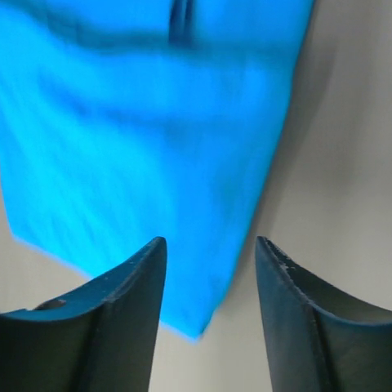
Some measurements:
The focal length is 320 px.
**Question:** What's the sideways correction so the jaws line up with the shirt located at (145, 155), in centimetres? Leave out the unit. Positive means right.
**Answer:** -4

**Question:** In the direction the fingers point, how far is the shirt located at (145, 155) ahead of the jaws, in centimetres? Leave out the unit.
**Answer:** 6

